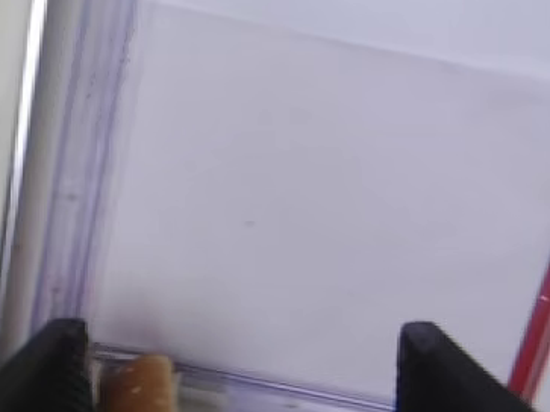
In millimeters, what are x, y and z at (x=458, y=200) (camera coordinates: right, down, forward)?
(63, -2, 256)

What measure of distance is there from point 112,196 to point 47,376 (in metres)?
0.163

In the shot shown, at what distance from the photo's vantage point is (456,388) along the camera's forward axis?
95 millimetres

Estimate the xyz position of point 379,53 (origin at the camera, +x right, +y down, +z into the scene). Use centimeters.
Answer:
(3.4, -5.0, 24.1)

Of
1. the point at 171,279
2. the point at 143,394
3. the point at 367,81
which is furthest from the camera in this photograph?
the point at 171,279

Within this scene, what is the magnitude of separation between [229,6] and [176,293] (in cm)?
10.2

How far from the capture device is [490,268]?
264 mm

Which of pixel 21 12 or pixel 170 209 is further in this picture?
pixel 170 209

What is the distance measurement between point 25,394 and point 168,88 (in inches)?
6.51

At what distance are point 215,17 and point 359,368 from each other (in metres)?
0.160

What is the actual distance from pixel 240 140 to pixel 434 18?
2.92 inches

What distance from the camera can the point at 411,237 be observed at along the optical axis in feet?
0.852

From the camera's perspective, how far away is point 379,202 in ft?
0.840

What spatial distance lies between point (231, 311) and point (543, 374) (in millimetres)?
115

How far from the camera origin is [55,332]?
108 millimetres

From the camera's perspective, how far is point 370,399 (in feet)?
0.323

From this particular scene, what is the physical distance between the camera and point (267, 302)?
10.50 inches

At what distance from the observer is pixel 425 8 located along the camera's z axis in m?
0.237

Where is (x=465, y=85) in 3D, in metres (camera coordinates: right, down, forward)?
(0.063, -0.040, 0.244)

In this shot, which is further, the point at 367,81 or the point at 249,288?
the point at 249,288

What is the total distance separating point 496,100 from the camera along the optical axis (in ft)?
0.807

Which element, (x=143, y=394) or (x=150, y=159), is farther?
(x=150, y=159)

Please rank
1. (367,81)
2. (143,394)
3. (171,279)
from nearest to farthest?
(143,394) → (367,81) → (171,279)
